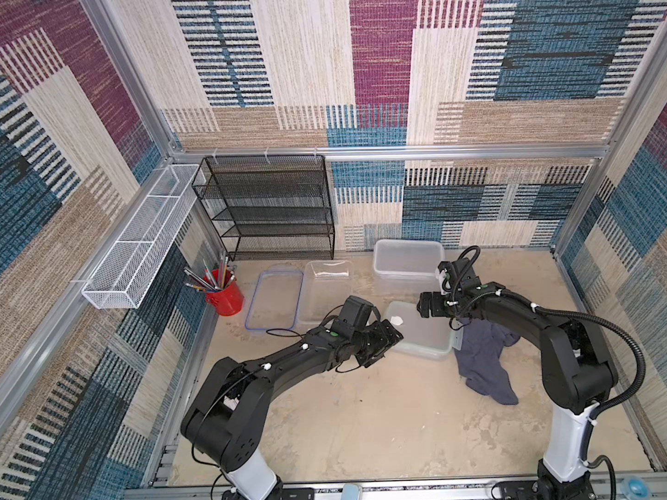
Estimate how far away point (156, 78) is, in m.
0.81
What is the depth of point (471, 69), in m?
0.81
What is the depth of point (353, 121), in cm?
90.2
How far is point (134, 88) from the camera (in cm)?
80.0
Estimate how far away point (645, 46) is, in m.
0.79
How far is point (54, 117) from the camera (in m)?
0.61
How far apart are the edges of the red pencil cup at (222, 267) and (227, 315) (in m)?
0.15
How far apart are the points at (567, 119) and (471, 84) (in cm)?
28.3
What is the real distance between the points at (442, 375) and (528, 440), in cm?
25.0
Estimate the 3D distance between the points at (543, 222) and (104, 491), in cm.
137.4
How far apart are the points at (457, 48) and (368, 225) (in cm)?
56.0
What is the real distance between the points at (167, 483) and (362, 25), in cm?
108.7
